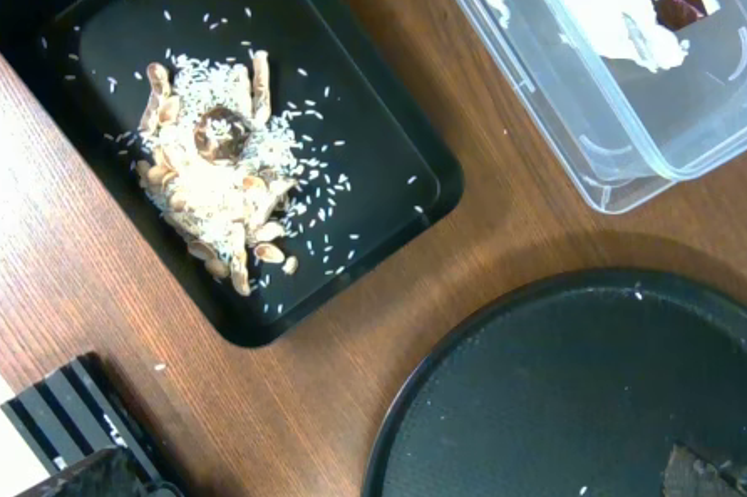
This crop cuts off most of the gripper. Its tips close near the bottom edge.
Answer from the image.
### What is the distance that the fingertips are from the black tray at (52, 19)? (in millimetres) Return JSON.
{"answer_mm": 410}

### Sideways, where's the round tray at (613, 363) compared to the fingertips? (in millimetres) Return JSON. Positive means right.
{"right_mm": 155}

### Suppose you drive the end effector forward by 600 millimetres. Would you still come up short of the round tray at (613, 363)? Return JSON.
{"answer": false}

